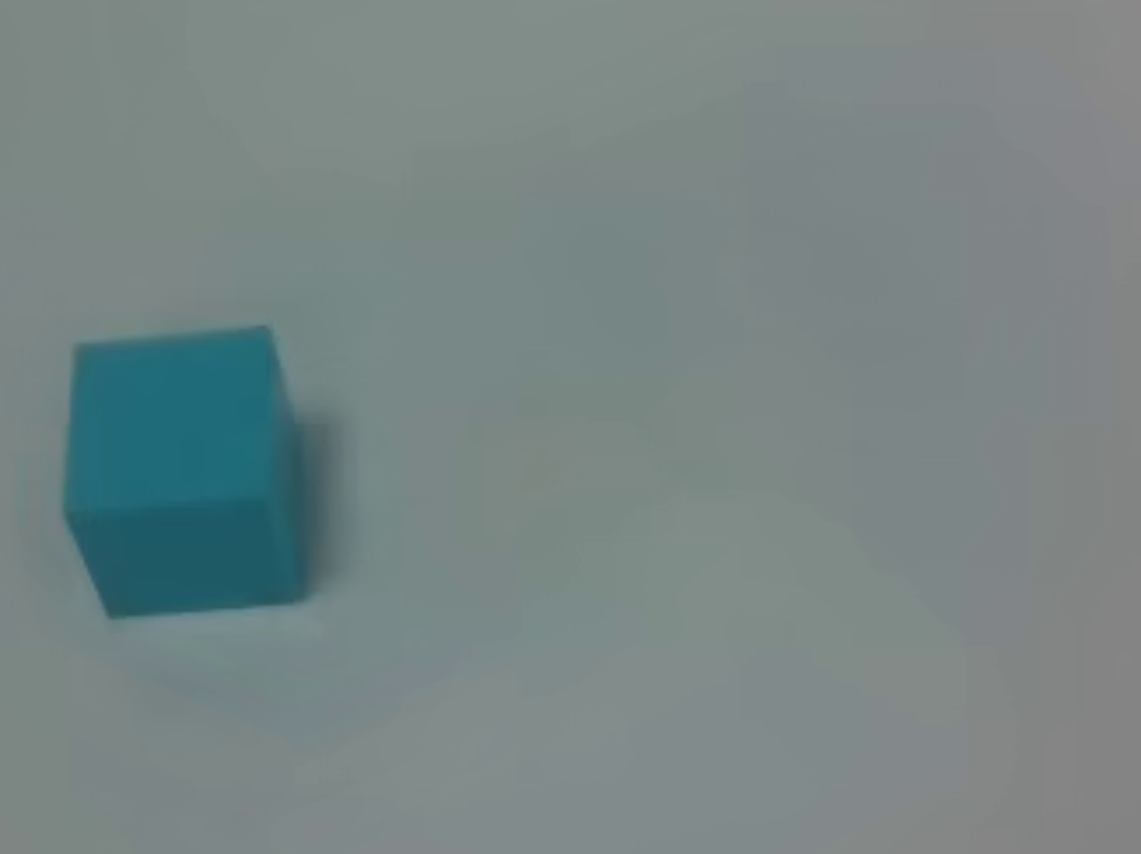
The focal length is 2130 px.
What's the actual width across the cyan-blue cube at (180, 491) in centimetres? 4.6 cm
Give me the range from the camera to the cyan-blue cube at (180, 491). Measure in centimetres. 38.9 cm
